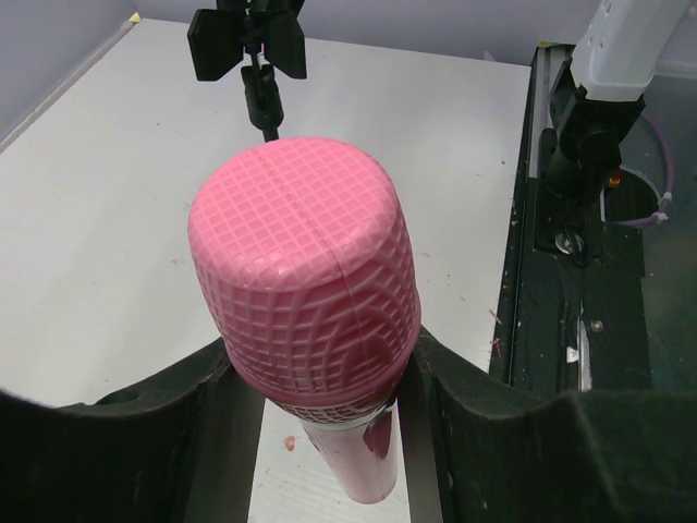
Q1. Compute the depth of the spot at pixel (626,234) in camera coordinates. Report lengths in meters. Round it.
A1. about 0.48 m

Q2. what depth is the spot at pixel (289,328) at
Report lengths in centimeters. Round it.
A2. about 7 cm

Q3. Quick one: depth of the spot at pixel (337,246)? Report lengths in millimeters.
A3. about 68 mm

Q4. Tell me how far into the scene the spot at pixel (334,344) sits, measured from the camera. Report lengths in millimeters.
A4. about 78 mm

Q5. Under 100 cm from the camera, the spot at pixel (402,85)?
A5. yes

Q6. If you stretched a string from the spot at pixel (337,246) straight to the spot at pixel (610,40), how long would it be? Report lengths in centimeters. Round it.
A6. about 40 cm

